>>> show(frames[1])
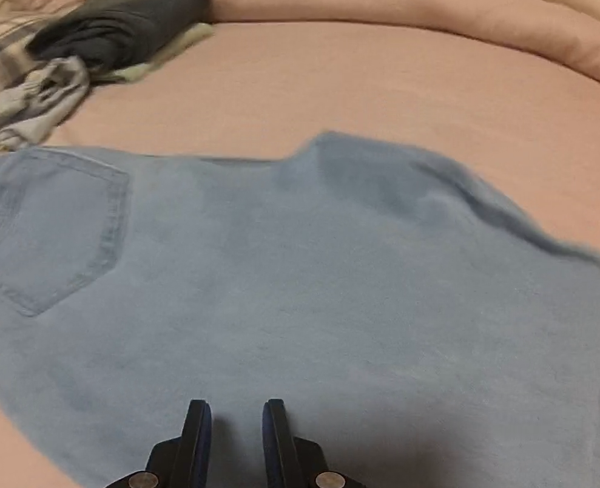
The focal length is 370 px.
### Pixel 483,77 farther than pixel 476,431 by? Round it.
20 centimetres.

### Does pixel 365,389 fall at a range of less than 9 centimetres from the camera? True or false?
False.

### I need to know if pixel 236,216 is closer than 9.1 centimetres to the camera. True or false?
False.

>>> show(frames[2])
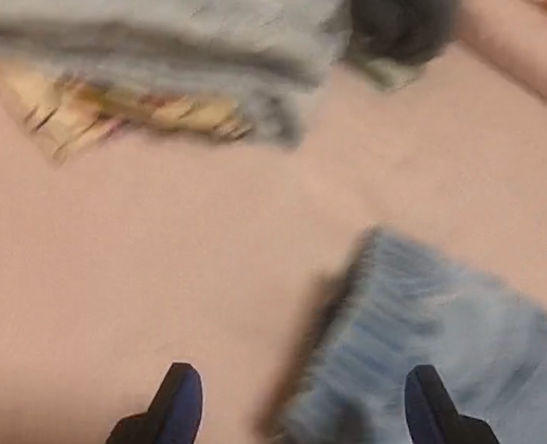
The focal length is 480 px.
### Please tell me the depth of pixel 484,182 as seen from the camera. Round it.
34 centimetres.

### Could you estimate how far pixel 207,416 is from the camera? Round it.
17 centimetres.

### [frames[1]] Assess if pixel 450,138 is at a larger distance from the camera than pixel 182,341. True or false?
True.

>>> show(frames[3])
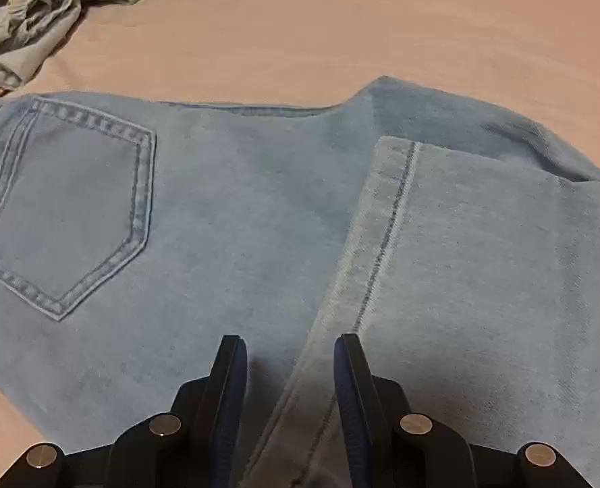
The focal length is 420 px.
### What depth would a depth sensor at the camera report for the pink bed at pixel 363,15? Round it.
27 centimetres.

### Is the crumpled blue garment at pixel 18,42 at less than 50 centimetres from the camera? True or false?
True.

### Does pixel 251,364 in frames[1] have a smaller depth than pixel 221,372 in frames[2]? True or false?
True.

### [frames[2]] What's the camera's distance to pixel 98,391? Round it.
16 centimetres.

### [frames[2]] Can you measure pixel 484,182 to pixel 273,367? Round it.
24 centimetres.

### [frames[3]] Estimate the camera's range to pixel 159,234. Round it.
17 centimetres.

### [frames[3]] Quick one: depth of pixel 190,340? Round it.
15 centimetres.

